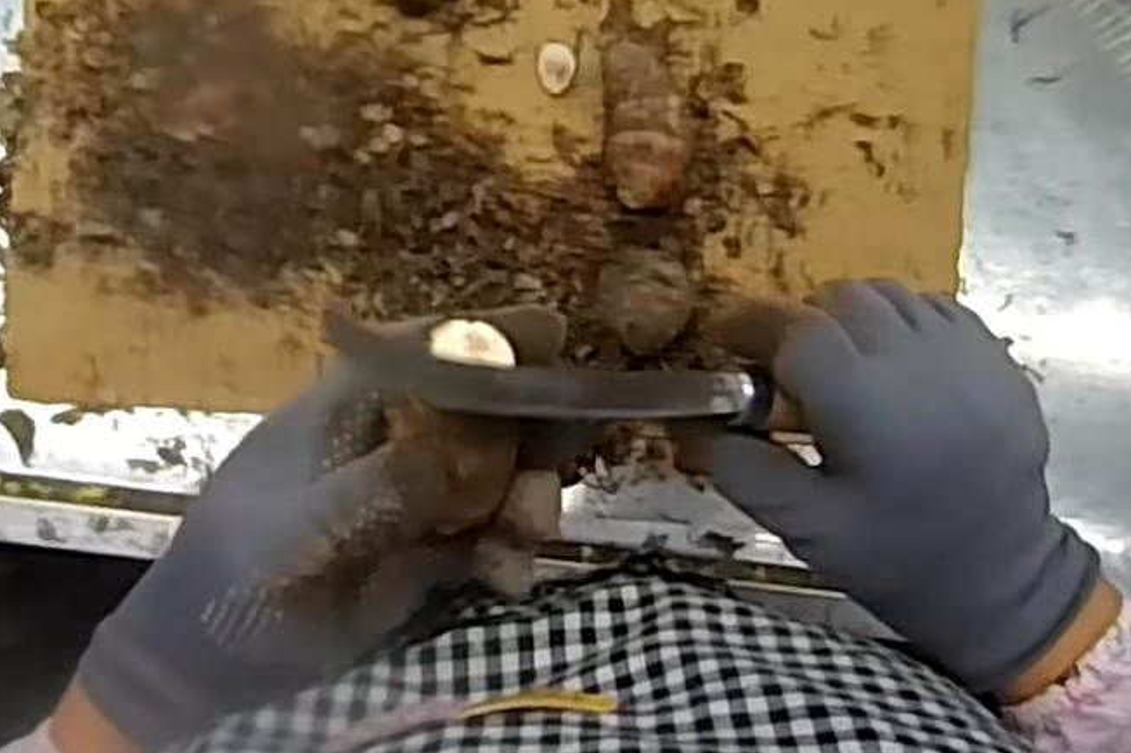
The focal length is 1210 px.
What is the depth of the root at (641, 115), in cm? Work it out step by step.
Edges: (645, 44), (647, 211)
Physical span ≈ 7.2 cm
Span in the image = sqrt((647 - 645)^2 + (211 - 44)^2) = 167 px
Distance from the camera = focal length * physical span / span in the image = 1210 * 7.2 / 167 = 52.2 cm
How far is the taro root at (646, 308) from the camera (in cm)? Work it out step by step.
Edges: (646, 248), (646, 356)
Physical span ≈ 4.6 cm
Span in the image = 356 - 248 = 108 px
Distance from the camera = focal length * physical span / span in the image = 1210 * 4.6 / 108 = 51.5 cm
